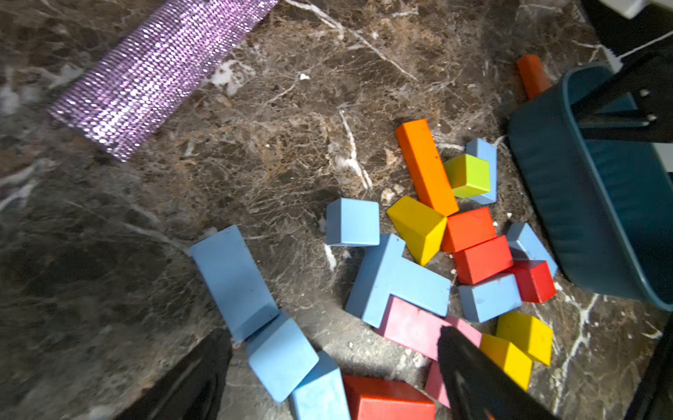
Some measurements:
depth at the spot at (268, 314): 14.5 cm
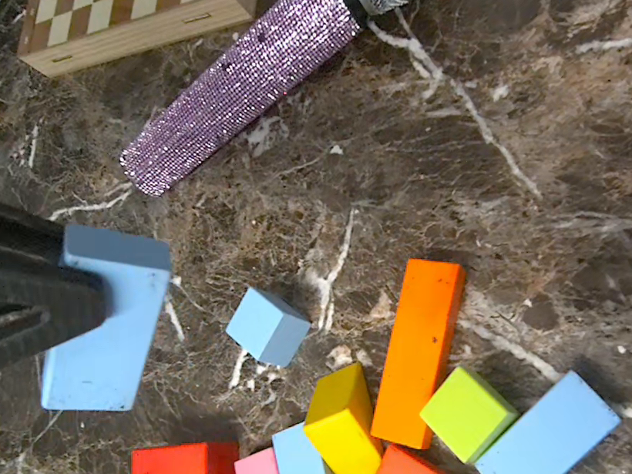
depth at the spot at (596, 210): 24.5 cm
